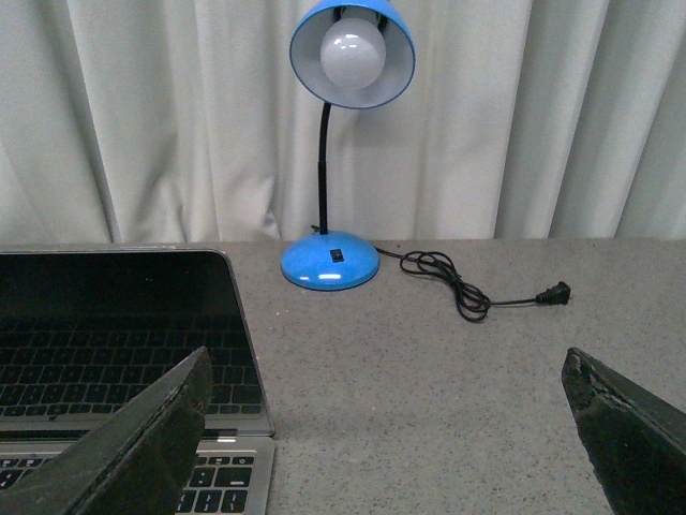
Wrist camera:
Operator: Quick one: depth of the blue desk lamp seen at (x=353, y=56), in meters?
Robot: about 0.371 meters
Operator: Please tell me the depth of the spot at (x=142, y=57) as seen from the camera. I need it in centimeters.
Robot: about 55.6 centimeters
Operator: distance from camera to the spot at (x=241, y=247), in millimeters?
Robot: about 667 millimeters
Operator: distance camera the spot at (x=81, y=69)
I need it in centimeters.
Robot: about 54.0 centimeters
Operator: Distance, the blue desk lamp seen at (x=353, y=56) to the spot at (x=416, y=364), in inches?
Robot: about 11.9 inches
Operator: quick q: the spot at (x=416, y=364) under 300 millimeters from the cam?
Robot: no
